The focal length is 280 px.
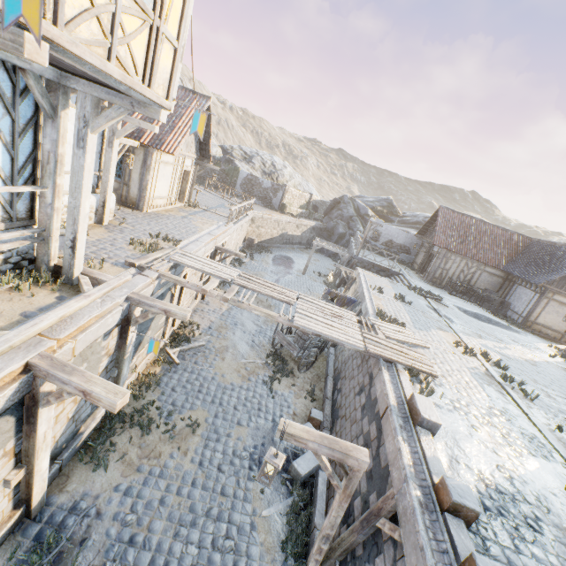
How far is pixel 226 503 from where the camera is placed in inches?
249

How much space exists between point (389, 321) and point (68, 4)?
10655mm

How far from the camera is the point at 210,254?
1304cm

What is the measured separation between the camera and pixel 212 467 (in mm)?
6949

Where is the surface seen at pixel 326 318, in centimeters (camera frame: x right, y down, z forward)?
(132, 108, 851)

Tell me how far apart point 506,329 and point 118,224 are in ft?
69.3

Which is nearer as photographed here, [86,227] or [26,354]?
[26,354]

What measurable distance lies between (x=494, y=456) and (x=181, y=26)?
9968 millimetres

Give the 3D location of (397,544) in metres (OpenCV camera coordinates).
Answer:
(1.71, 3.89, 4.21)

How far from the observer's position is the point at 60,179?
5633mm

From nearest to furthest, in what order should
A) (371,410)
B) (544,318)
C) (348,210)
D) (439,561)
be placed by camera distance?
(439,561), (371,410), (544,318), (348,210)

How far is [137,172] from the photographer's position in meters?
12.8

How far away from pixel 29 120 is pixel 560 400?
16.2m

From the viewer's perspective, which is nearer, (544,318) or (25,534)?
(25,534)

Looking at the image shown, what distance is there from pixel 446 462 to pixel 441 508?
4.06 ft

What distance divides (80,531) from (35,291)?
4.51m

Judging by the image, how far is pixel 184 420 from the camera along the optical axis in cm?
786

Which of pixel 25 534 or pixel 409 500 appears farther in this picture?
pixel 25 534

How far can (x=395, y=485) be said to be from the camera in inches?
181

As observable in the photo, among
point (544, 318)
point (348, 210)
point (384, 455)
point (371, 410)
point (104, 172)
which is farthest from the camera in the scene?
point (348, 210)

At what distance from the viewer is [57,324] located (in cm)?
477

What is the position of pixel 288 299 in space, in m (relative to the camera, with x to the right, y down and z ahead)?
(0.18, 0.51, 8.88)

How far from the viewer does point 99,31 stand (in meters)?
3.35
